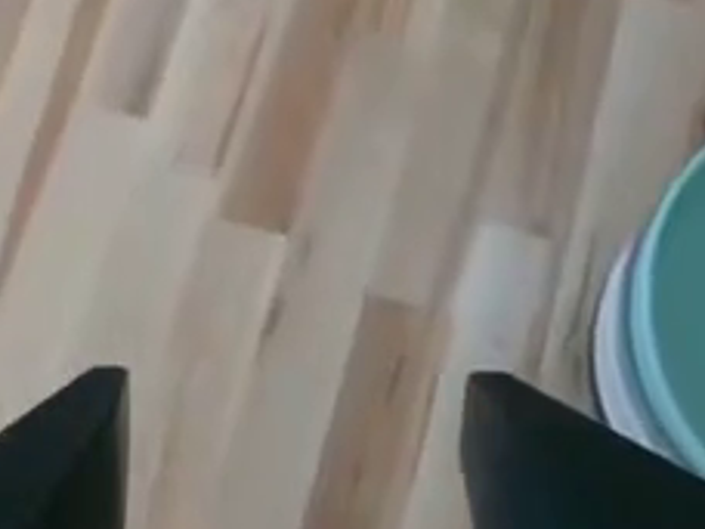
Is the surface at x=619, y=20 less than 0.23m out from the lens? no
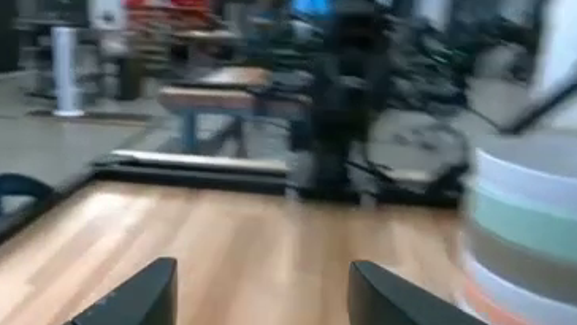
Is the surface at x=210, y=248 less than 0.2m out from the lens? no
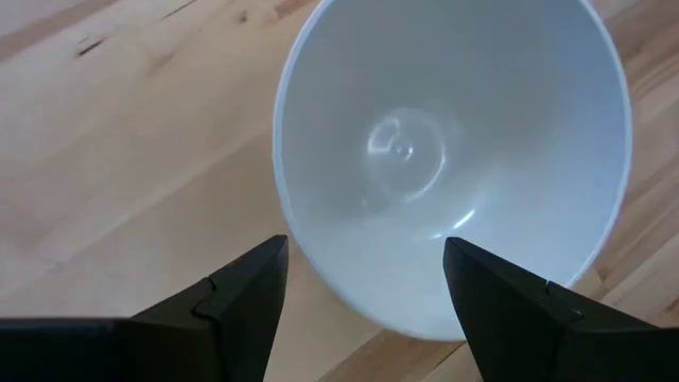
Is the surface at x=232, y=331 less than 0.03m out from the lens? no
